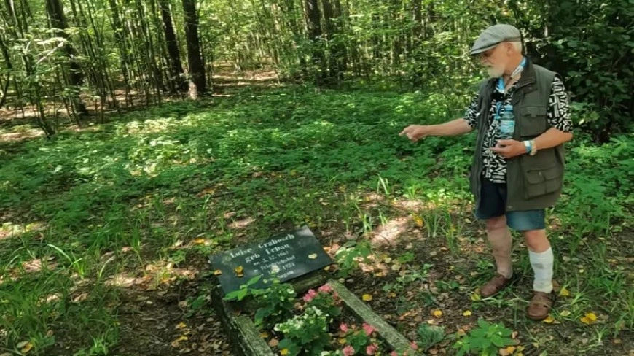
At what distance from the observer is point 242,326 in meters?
2.99

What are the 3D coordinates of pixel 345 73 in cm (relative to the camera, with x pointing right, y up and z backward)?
(84, 313, -1281)

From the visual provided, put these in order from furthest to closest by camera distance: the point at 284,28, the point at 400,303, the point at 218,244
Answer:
the point at 284,28 > the point at 218,244 > the point at 400,303

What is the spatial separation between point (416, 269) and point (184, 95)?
11032 millimetres

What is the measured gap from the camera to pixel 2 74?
8484 millimetres

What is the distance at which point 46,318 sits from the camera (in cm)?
325

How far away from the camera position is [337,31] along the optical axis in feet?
41.2

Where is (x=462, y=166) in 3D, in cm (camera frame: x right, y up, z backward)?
(172, 13, -508)

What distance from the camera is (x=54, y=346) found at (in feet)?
10.2

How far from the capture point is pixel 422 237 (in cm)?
401

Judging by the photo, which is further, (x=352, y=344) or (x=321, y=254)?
(x=321, y=254)

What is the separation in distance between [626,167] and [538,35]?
89.6 inches

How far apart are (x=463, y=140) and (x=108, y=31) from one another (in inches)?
428

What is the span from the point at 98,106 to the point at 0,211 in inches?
307

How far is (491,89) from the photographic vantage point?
267cm

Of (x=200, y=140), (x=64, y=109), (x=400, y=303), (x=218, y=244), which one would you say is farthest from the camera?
(x=64, y=109)

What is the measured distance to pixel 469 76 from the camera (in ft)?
22.6

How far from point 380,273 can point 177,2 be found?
488 inches

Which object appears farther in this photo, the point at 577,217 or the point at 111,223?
the point at 111,223

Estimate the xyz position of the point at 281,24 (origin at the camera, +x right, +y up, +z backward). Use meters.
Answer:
(-1.33, 5.76, -16.08)

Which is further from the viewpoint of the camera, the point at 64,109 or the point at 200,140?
the point at 64,109

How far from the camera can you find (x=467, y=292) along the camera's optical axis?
324 cm

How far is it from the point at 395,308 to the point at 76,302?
2590 mm
